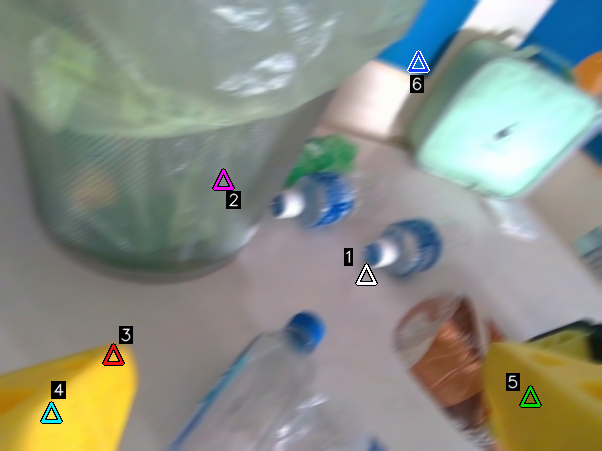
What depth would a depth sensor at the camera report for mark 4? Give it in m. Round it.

Mark 4 sits about 0.07 m away.

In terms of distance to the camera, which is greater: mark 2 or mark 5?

Mark 2, by depth.

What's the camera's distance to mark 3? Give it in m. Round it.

About 0.09 m from the camera.

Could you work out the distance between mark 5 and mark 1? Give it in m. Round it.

Roughly 0.36 m.

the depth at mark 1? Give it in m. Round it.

Maybe 0.44 m.

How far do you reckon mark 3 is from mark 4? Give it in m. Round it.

Straight line: 0.02 m.

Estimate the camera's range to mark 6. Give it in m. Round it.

Approximately 0.63 m.

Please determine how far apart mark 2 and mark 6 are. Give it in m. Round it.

0.52 m

